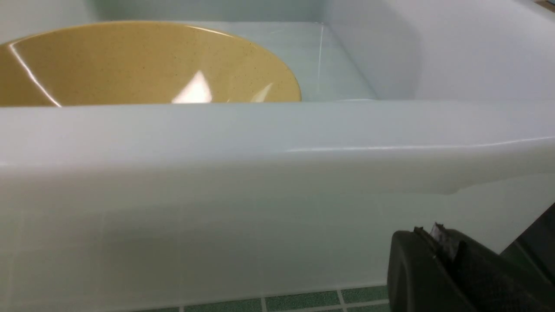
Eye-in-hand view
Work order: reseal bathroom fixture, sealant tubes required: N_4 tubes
Taking the white tub at (260, 182) as the reference, how far behind it is point (296, 21) in depth, in mm? Answer in JSON.
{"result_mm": 457}
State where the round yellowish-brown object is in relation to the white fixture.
It is inside the white fixture, behind the near rim.
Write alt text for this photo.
A glossy yellowish-brown basin sits in a white tub, with a dark gripper at the lower right.
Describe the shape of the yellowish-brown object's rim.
The part in view is a smooth curve, like part of a circle or oval.
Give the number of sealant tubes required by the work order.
N_4 tubes
